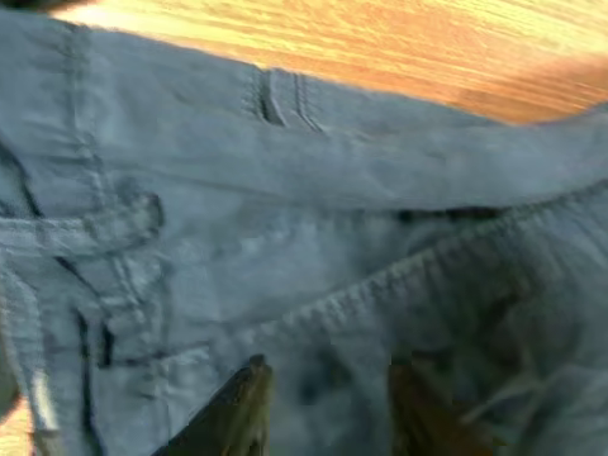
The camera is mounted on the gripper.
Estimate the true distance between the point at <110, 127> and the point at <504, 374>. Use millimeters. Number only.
213
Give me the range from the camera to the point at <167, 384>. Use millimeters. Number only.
176
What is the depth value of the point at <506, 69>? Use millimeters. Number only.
225
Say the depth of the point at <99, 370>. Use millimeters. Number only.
170
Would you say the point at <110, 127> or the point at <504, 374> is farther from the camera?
point at <504, 374>
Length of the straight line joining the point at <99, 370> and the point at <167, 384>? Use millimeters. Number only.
27
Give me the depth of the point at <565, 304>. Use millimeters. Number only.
215
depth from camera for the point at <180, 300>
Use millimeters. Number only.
179
